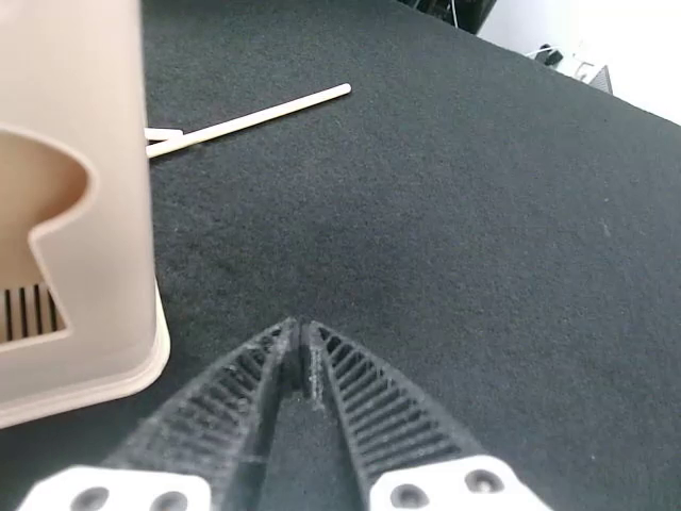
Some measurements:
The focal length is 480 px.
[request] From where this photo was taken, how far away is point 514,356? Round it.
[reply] 0.22 metres or so.
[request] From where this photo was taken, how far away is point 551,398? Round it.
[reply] 0.21 metres or so.
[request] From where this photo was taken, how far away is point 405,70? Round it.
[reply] 0.33 metres or so.
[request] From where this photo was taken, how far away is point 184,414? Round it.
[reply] 0.10 metres or so.
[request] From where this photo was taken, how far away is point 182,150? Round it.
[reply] 0.24 metres or so.
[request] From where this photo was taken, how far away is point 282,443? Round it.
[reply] 0.18 metres or so.
